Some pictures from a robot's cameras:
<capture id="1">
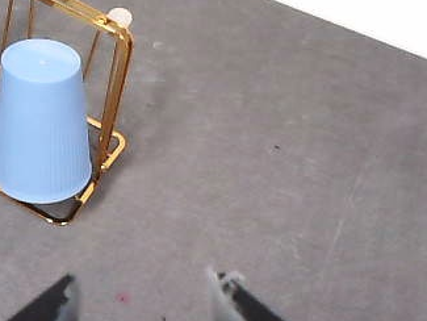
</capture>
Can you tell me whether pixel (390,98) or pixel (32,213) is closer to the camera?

pixel (32,213)

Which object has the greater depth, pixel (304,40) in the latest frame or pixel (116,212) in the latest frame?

pixel (304,40) in the latest frame

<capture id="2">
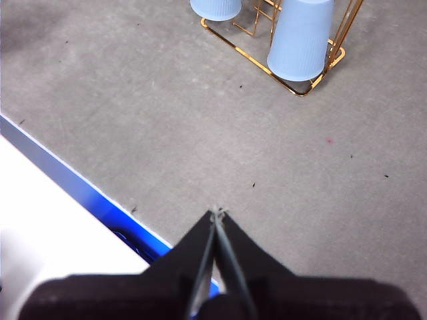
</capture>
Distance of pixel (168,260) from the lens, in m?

about 0.086 metres

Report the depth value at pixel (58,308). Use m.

about 0.053 metres

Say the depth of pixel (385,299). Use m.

about 0.054 metres

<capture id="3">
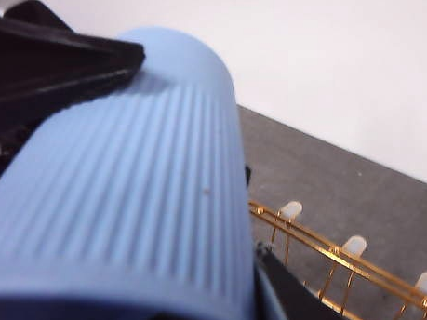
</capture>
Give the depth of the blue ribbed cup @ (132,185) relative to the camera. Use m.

about 0.102 metres

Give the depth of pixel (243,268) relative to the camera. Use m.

about 0.105 metres

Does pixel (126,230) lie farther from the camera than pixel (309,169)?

no

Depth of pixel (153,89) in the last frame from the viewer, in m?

about 0.144 metres

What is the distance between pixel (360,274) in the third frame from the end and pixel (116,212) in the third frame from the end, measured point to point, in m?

about 0.235 metres

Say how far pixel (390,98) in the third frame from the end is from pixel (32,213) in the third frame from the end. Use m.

about 0.482 metres

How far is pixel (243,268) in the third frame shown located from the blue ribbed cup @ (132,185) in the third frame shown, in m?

about 0.034 metres

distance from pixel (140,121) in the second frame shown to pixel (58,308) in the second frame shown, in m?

about 0.410 metres

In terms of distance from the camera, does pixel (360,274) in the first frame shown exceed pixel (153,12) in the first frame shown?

no

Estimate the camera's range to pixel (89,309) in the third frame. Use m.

about 0.145 metres

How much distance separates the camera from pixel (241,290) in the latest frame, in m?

about 0.098 metres

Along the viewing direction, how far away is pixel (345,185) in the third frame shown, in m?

about 0.719 metres

